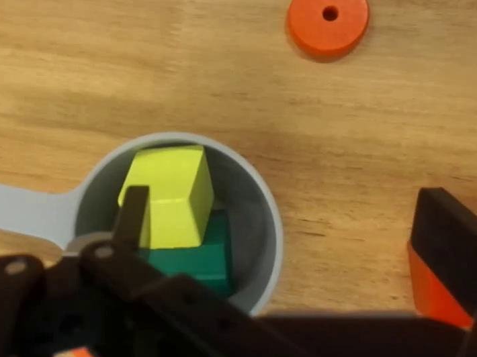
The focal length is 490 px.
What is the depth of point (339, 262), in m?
0.241
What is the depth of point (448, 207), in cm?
14.0
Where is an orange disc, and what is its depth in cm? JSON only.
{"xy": [328, 9], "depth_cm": 23.6}
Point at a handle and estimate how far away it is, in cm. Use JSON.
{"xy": [17, 210], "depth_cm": 20.6}
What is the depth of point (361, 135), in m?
0.240
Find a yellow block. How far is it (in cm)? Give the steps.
Pixel: (167, 168)
Edge pixels: (162, 147), (169, 248)
Apparent size = sqrt((169 - 162)^2 + (248 - 147)^2) = 101 px
Real size: about 4.3 cm
Distance = focal length * real size / apparent size = 490 * 4.3 / 101 = 20.9 cm
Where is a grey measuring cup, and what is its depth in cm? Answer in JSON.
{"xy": [68, 215], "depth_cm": 20.3}
